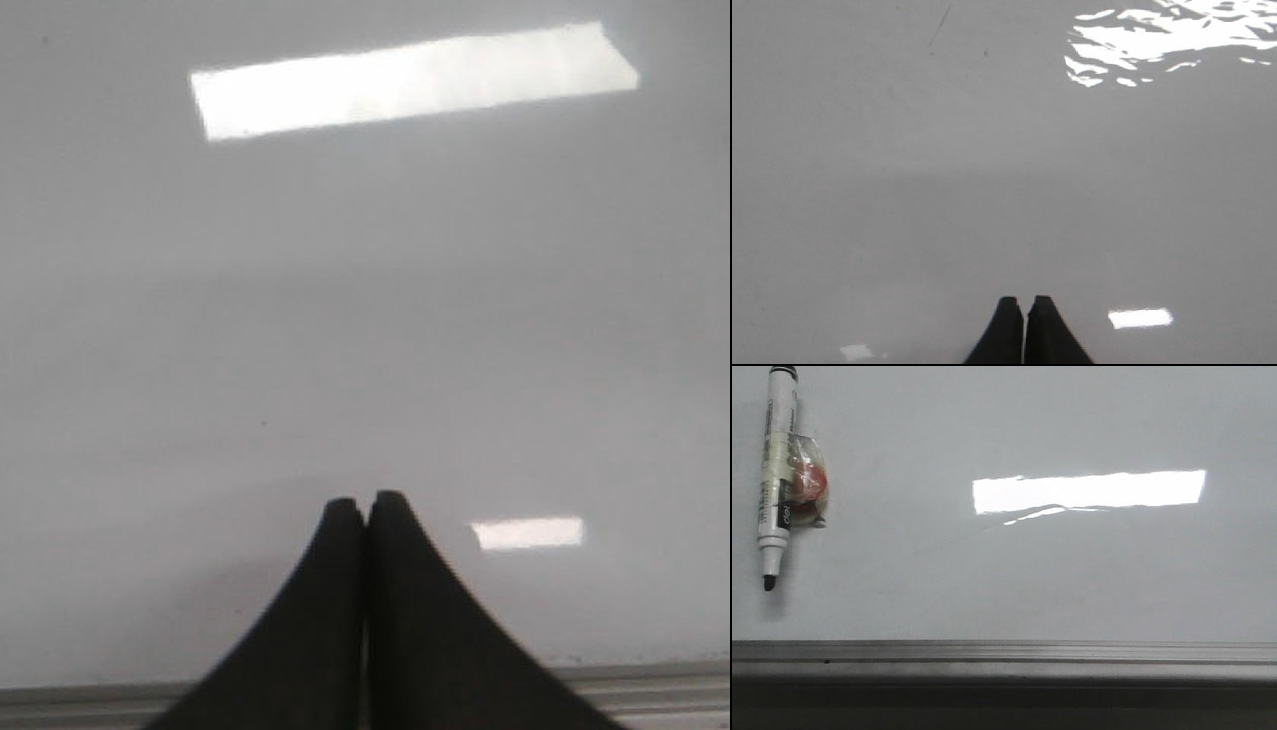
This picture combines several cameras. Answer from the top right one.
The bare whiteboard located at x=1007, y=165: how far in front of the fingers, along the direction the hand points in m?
0.059 m.
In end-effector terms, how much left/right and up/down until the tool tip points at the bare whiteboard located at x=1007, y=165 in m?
Left by 0.005 m, then up by 0.027 m.
